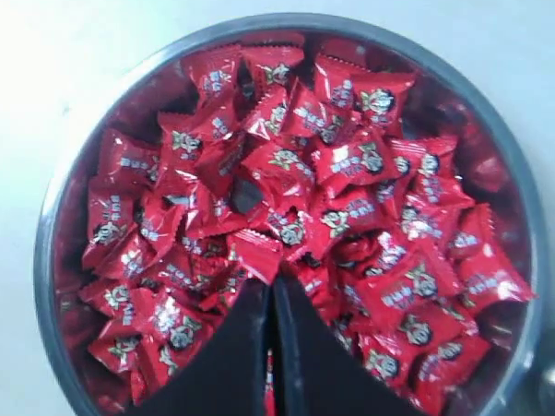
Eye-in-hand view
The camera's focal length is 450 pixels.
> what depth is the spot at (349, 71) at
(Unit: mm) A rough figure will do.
~225 mm
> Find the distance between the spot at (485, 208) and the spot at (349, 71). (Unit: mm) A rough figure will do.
~94 mm
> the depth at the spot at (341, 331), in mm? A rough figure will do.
~230 mm
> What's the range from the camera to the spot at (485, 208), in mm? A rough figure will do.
~225 mm
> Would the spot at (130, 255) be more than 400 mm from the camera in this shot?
nope
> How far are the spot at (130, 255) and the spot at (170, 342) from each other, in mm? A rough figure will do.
~48 mm
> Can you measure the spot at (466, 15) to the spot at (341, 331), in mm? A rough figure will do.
~181 mm
